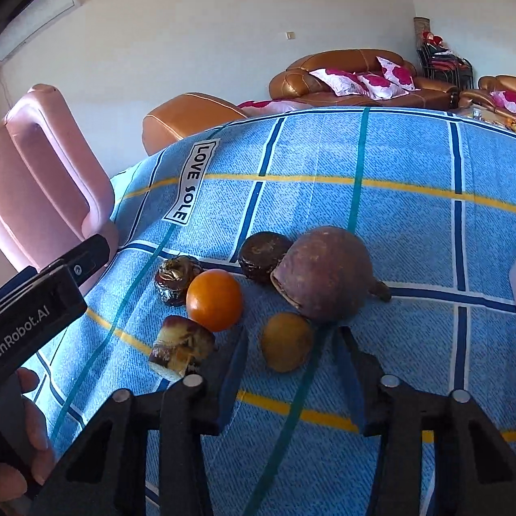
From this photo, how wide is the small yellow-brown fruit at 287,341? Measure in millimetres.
Around 25 millimetres, I'd say.
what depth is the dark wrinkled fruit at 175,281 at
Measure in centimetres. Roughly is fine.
Close to 15 centimetres.
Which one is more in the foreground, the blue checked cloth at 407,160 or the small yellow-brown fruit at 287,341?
The small yellow-brown fruit is nearer.
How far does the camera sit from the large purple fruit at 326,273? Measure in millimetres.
Approximately 106 millimetres.
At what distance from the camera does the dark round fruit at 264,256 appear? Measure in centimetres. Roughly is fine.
Depth: 15 centimetres.
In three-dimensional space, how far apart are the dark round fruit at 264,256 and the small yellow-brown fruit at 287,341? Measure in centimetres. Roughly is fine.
About 6 centimetres, straight-line.
